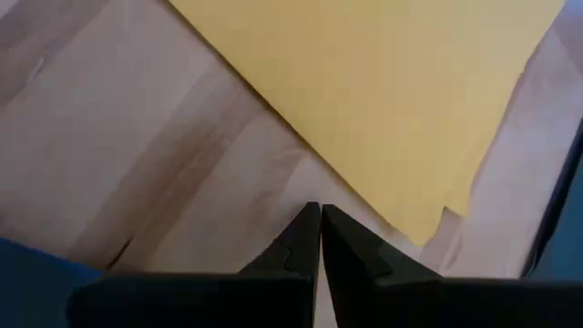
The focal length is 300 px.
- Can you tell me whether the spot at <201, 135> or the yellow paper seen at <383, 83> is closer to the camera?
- The spot at <201, 135>
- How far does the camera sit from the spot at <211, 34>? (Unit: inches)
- ~3.8 inches
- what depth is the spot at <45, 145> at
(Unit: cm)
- ~8.0 centimeters
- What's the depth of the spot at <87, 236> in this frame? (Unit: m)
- ~0.084 meters
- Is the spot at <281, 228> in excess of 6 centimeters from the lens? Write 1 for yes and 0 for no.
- 1
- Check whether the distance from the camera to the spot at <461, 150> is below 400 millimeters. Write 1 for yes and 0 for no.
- 1
